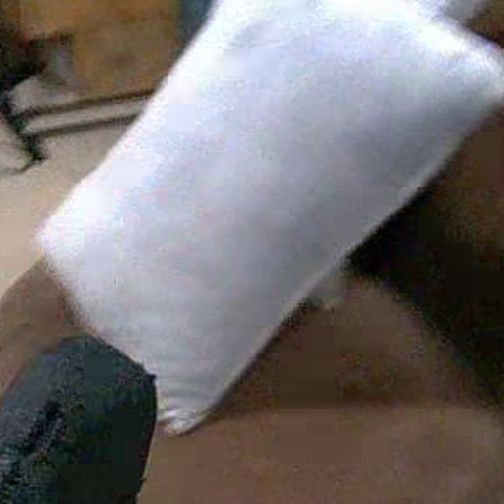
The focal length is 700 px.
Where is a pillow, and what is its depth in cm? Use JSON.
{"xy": [317, 101], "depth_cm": 53.4}
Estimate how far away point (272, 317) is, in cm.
60.5
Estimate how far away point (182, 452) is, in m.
0.608
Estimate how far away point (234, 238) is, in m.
0.562
